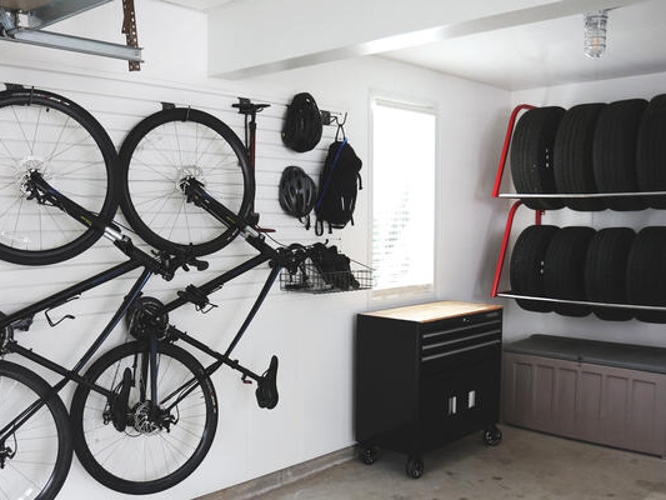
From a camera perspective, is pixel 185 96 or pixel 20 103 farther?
pixel 185 96

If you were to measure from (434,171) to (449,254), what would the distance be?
629 millimetres

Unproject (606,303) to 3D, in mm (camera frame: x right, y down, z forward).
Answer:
(1765, 343, 4539)

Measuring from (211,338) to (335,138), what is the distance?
1439mm

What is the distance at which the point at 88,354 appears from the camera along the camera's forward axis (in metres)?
2.89

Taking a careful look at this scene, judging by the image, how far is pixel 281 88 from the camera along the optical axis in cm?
386

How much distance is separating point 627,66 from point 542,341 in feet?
6.78

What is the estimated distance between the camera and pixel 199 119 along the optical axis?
337 cm

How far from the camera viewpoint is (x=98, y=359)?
3.08 meters

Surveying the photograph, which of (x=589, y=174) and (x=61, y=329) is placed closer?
(x=61, y=329)

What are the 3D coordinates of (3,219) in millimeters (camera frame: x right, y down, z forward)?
(-1353, -126, 2788)

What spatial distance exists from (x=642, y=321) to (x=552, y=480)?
1.42m

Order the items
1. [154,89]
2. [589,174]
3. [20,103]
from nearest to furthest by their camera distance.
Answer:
[20,103]
[154,89]
[589,174]

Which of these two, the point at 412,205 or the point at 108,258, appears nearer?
the point at 108,258

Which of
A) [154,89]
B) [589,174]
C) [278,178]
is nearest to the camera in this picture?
[154,89]

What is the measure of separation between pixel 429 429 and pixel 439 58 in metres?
2.35

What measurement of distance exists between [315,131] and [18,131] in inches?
62.2

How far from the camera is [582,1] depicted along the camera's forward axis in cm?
234

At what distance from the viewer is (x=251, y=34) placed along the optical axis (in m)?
3.29

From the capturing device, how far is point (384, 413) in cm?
423

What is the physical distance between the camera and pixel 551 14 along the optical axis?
2.47 m

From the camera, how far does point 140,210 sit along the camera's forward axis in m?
3.24

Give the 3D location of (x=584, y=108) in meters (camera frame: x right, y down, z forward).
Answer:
(1.69, -0.96, 4.74)
